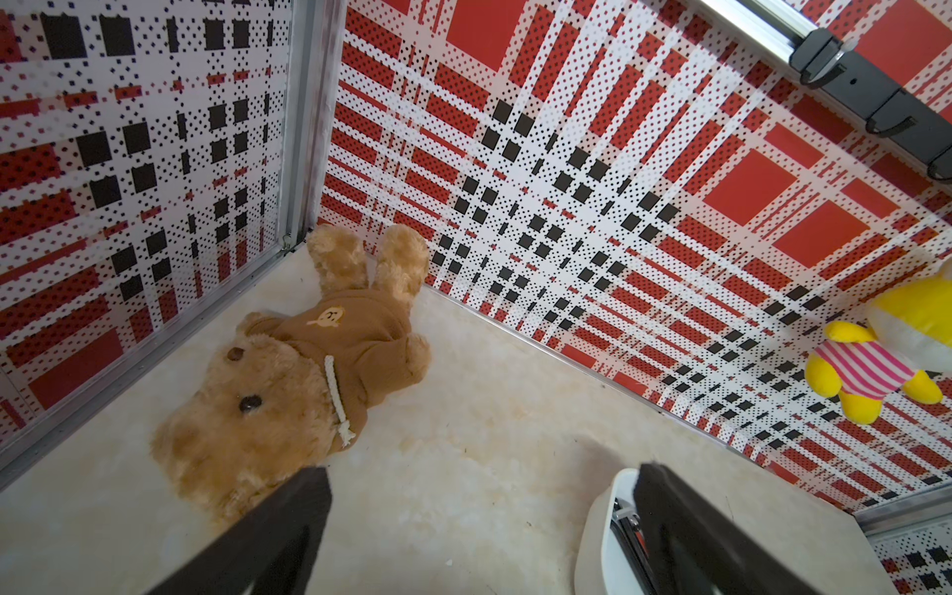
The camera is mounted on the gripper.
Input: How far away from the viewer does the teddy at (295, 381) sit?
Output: ~26.2 centimeters
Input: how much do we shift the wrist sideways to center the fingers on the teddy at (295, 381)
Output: left: 14.4 centimeters
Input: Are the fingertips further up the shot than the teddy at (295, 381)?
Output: no
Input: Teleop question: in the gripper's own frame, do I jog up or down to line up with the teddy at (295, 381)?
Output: down
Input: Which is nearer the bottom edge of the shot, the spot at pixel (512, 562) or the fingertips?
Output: the spot at pixel (512, 562)
